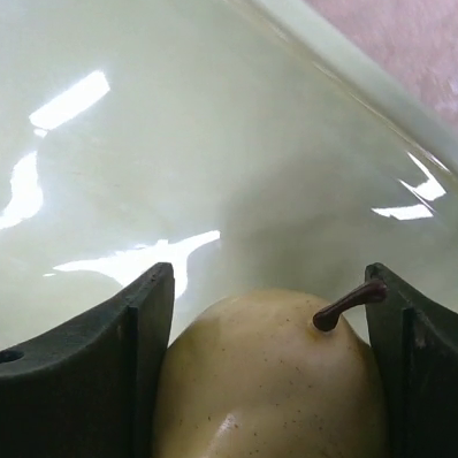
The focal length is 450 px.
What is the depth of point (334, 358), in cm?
10.8
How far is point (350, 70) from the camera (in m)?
0.158
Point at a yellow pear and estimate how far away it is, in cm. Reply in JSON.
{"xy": [272, 406], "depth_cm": 9.8}
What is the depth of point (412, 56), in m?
0.159
